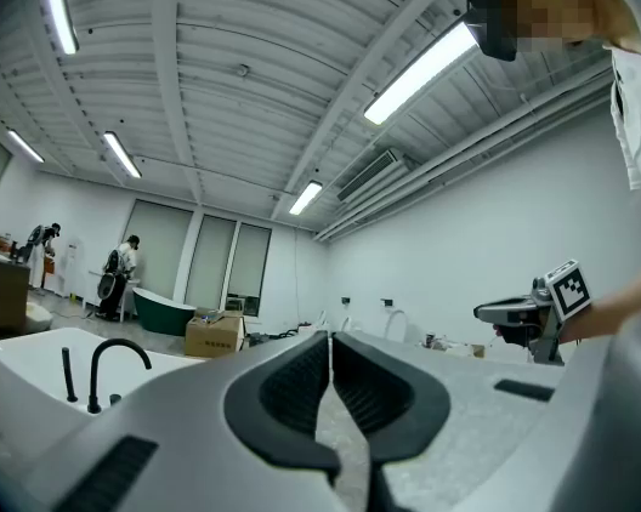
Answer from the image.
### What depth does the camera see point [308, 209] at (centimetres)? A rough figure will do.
It's about 406 cm away.

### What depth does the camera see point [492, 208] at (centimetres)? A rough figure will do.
It's about 146 cm away.

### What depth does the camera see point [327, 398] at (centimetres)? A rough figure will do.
It's about 172 cm away.

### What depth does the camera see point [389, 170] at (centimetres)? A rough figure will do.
It's about 213 cm away.

